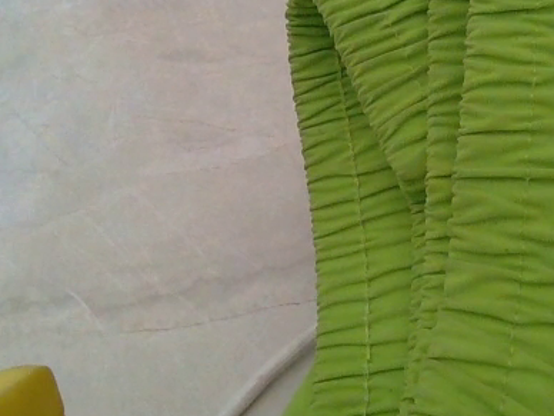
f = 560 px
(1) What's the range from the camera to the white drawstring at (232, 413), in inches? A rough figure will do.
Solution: About 7 in.
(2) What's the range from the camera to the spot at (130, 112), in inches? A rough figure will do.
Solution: About 11 in.
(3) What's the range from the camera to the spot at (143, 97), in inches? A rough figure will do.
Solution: About 11 in.
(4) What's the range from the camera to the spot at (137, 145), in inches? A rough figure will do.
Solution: About 11 in.
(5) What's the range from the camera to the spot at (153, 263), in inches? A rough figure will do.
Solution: About 9 in.
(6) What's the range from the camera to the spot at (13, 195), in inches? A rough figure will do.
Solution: About 10 in.
